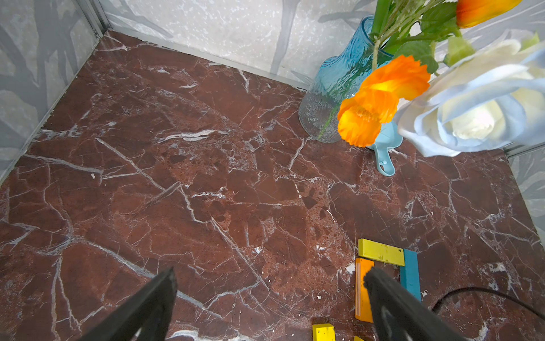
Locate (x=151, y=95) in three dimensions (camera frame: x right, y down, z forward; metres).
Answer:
(-0.232, -0.134, 0.368)

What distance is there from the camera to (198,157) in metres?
0.348

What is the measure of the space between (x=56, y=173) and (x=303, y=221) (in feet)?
1.304

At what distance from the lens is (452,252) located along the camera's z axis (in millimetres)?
412

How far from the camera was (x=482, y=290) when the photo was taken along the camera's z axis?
0.397m

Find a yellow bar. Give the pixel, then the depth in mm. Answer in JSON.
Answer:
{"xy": [381, 252], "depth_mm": 354}

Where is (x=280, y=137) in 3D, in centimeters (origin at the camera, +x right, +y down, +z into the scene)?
(1.9, -6.5, 40.7)

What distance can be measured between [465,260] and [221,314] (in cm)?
51.3

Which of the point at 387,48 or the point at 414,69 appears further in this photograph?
the point at 387,48

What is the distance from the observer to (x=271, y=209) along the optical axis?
347mm

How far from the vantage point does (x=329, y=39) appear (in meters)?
0.409

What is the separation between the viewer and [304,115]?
417 millimetres

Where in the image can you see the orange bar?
(361, 289)

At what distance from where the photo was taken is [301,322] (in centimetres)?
29.4

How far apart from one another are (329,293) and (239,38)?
0.509 metres

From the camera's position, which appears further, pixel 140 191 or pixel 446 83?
pixel 140 191

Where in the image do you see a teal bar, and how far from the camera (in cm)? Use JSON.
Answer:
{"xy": [409, 273], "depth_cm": 35.3}

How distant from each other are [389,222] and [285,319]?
0.893ft

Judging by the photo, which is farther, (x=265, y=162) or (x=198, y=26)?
(x=198, y=26)

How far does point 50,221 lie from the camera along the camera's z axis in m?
0.263
